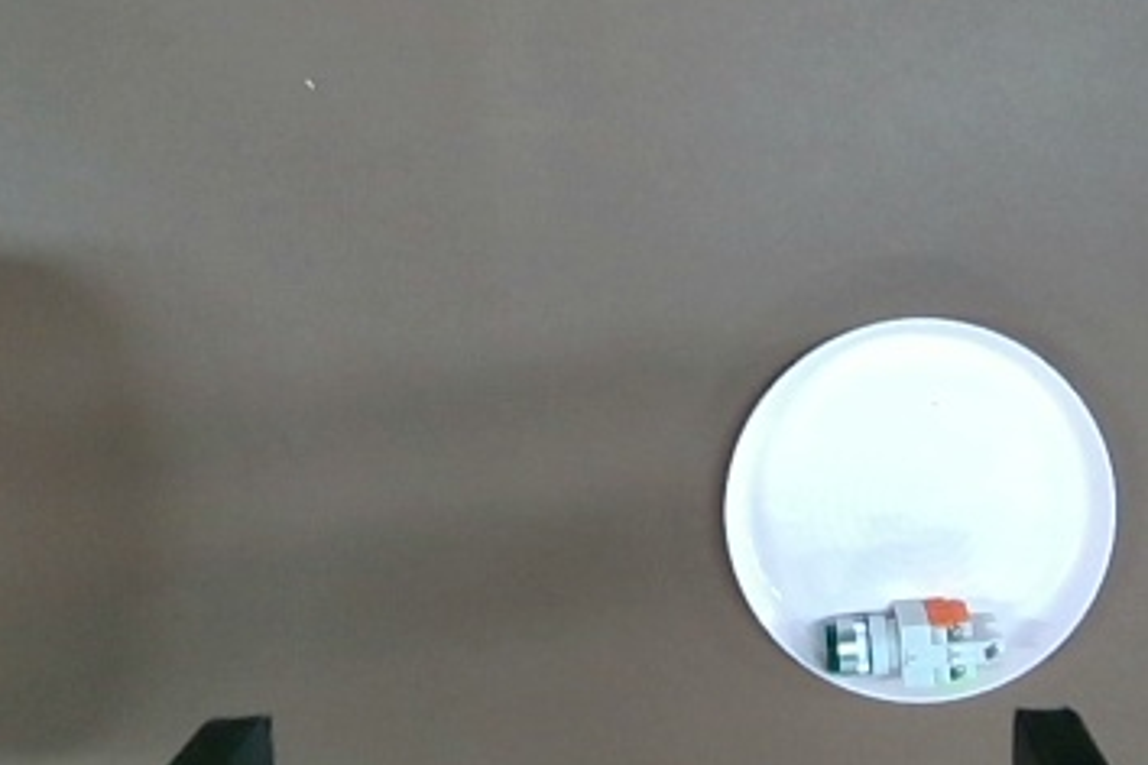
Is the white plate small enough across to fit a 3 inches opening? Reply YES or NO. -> NO.
